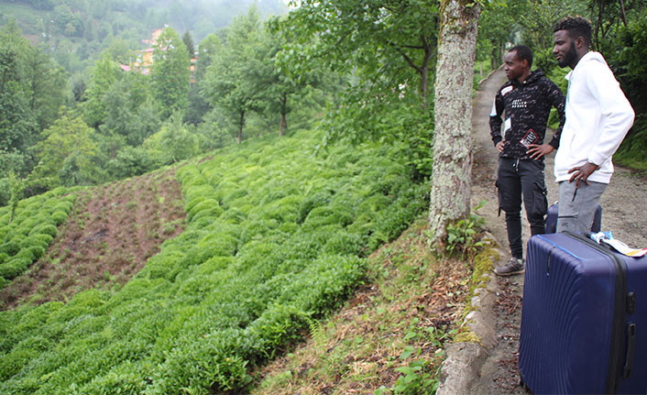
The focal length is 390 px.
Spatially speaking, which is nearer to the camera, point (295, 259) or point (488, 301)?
point (488, 301)

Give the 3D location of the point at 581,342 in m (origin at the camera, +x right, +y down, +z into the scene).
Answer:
(1.25, 0.70, 1.90)

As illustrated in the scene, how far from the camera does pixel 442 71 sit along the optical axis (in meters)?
4.45

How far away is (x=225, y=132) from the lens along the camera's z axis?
139 ft

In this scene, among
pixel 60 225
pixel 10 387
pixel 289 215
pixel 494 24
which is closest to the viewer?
pixel 10 387

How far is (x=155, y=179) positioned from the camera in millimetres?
28906

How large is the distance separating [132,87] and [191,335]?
70.3m

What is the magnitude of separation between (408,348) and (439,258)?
5.63 ft

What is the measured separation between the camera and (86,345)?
7.54m

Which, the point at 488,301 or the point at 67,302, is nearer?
the point at 488,301

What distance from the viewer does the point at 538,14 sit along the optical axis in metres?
18.8

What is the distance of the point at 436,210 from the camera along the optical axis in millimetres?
4617

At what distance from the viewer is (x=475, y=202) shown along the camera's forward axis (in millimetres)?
6441

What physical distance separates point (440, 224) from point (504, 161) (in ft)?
3.65

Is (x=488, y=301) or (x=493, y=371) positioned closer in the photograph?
(x=493, y=371)

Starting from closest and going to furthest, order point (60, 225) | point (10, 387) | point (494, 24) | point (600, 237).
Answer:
point (600, 237)
point (10, 387)
point (494, 24)
point (60, 225)

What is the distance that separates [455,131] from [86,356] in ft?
23.5

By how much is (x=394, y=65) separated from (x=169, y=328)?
6887 millimetres

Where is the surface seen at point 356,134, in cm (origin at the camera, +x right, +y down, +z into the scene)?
(63, -119, 735)

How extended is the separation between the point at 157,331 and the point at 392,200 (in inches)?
211

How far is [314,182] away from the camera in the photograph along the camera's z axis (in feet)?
42.4

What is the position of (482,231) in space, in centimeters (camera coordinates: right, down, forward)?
(194, 41, 479)

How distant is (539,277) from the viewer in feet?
7.49
